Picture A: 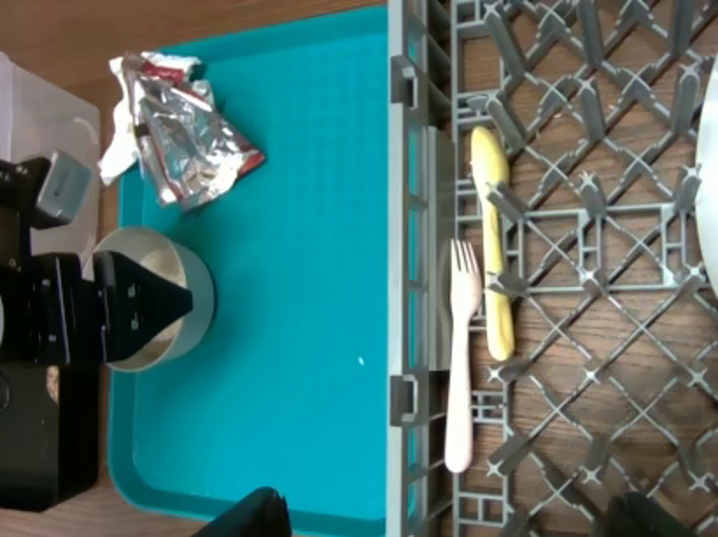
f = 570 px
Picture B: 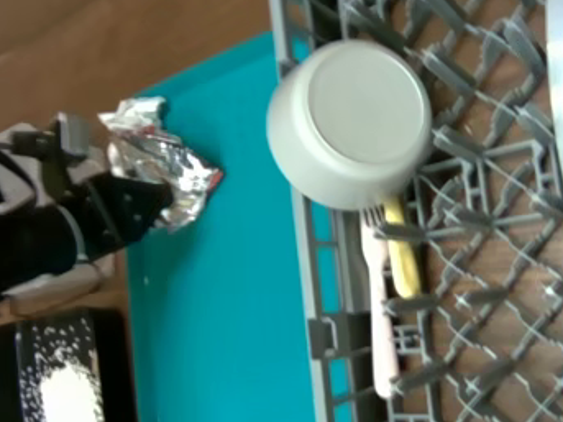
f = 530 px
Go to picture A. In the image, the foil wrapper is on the left.
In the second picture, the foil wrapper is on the left.
